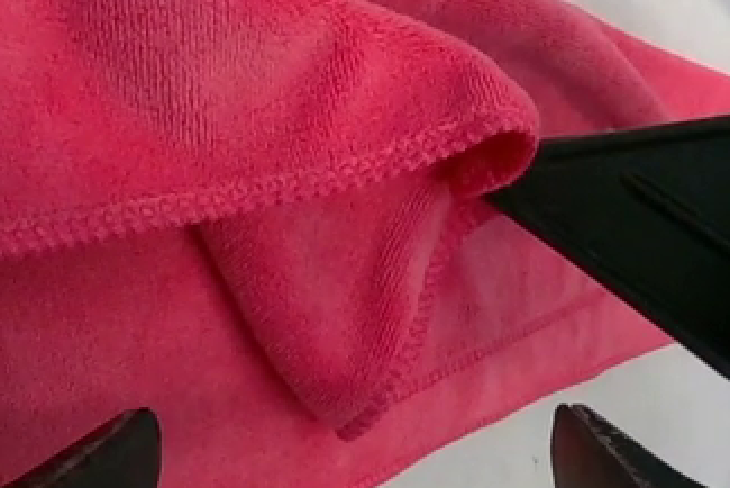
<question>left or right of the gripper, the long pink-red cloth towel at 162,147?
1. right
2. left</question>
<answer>2</answer>
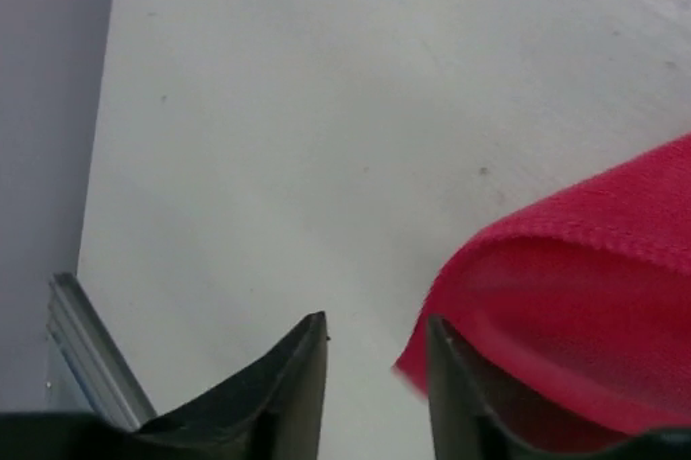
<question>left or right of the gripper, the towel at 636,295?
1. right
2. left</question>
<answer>1</answer>
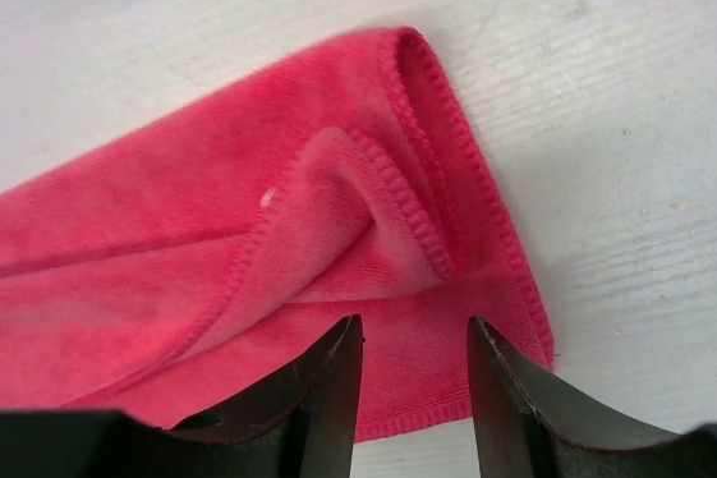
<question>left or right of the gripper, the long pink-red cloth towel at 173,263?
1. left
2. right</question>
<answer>1</answer>
